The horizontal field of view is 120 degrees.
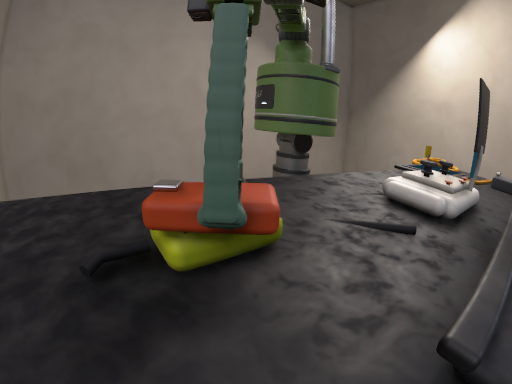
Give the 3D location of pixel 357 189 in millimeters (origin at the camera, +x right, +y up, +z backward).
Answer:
(273, 7, -622)

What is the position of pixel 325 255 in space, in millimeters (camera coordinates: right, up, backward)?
(90, -83, -303)

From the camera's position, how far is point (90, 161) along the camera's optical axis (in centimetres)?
218.8

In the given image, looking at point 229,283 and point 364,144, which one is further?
point 364,144

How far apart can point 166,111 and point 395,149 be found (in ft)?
9.59

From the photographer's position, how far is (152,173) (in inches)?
100.77

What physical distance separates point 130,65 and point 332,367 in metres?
2.79

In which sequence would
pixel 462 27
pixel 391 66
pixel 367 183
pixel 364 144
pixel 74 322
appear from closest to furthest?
pixel 74 322 < pixel 367 183 < pixel 462 27 < pixel 391 66 < pixel 364 144

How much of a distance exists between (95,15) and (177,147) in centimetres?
182.0

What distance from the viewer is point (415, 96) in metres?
2.51

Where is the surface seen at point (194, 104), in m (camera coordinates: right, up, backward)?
(-0.683, 0.972, -2.548)

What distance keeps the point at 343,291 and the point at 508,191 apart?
1.22m

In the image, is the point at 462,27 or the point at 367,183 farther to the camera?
the point at 462,27

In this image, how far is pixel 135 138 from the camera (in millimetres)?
2360

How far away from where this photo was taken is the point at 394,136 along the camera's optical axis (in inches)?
114.76

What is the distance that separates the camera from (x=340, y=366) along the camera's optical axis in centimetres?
14.4

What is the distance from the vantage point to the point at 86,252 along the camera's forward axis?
258 millimetres

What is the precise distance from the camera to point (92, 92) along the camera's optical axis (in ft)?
6.53

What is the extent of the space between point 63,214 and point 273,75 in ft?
2.52

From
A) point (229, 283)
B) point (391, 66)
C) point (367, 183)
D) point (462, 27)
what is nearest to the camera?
point (229, 283)

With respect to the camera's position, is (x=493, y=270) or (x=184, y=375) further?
(x=493, y=270)

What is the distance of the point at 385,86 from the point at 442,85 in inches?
34.97

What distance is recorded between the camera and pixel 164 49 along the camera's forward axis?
7.201ft
